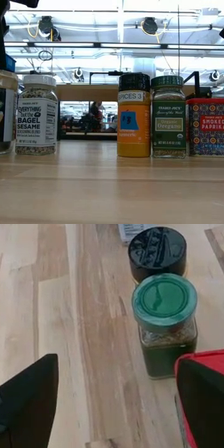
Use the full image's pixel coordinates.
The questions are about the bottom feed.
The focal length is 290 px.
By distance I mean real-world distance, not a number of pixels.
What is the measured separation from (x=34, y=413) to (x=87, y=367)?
0.23 m

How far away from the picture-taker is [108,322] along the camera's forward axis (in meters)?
0.33

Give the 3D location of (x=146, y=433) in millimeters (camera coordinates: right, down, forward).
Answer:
(31, 87, 266)

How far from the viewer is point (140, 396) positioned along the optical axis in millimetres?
283

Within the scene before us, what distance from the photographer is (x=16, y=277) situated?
1.276 feet

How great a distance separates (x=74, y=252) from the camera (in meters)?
0.39

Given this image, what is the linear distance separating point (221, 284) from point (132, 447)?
198mm

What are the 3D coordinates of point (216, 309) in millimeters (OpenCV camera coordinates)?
(110, -28, 311)

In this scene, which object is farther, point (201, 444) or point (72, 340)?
point (72, 340)

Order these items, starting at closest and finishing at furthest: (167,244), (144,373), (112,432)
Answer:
(167,244) < (112,432) < (144,373)

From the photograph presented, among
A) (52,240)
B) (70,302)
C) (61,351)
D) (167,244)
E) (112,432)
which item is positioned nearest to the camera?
(167,244)

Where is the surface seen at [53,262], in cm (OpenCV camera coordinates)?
(-8.1, -10.1, 38.8)

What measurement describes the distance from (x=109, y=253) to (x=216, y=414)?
0.32m

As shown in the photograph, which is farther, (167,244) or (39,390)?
(167,244)

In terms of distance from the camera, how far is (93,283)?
1.176 feet

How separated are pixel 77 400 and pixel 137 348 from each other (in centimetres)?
8.1

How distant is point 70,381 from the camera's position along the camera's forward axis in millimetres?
303

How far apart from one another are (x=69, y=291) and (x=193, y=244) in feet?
0.54

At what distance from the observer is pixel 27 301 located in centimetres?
36.5

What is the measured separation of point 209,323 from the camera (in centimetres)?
30.5

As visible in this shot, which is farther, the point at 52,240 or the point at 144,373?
the point at 52,240

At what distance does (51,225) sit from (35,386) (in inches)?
15.80

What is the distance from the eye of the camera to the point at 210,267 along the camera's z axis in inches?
13.27
